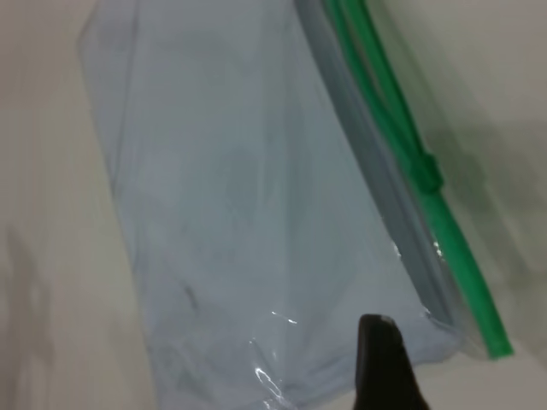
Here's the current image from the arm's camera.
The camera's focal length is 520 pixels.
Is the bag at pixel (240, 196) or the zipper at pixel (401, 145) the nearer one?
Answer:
zipper
